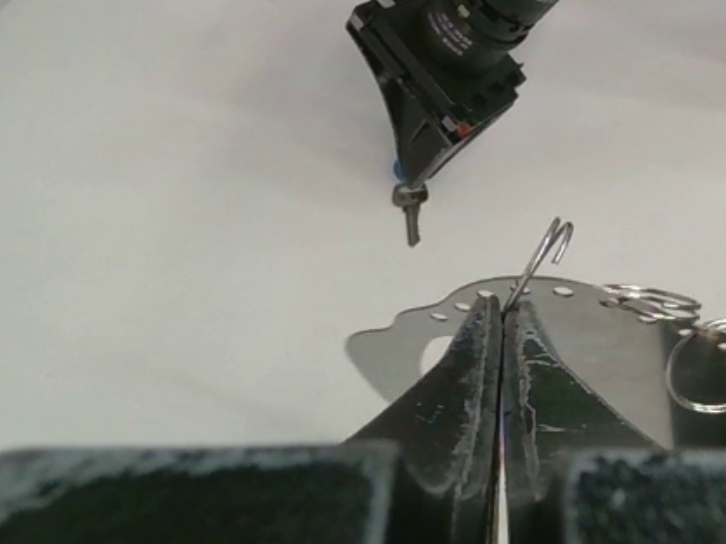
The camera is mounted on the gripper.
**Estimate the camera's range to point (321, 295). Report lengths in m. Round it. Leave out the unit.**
0.51

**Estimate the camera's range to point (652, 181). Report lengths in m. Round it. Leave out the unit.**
0.48

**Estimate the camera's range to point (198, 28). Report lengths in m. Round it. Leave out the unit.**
0.67

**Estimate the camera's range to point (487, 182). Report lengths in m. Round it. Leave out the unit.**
0.52

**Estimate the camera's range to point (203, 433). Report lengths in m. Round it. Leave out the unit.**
0.48

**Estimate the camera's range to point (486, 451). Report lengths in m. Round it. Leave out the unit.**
0.08

